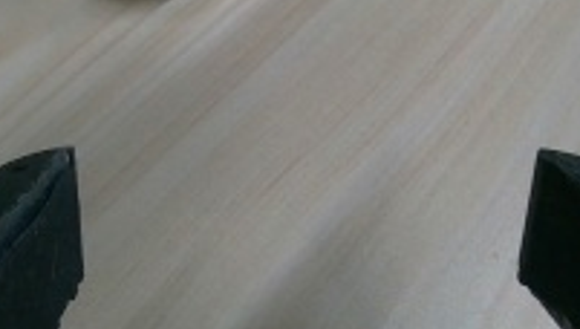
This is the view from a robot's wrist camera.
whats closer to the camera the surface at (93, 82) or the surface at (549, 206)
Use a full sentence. Between the surface at (93, 82) and the surface at (549, 206), the one that comes first in depth is the surface at (549, 206).
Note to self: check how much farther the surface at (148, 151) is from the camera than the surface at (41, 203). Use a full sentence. The depth of the surface at (148, 151) exceeds that of the surface at (41, 203) by 7.7 cm.
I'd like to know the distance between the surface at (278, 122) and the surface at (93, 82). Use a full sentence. The real-world distance between the surface at (278, 122) and the surface at (93, 82) is approximately 4.8 cm.
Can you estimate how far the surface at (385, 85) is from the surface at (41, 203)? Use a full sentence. Measured in 3D, the distance from the surface at (41, 203) to the surface at (385, 85) is 12.1 cm.
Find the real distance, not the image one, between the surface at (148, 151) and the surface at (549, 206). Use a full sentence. The straight-line distance between the surface at (148, 151) and the surface at (549, 206) is 9.2 cm.
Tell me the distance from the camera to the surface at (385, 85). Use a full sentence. In camera coordinates, the surface at (385, 85) has a depth of 17.8 cm.
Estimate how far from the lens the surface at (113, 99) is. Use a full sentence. In camera coordinates, the surface at (113, 99) has a depth of 15.5 cm.
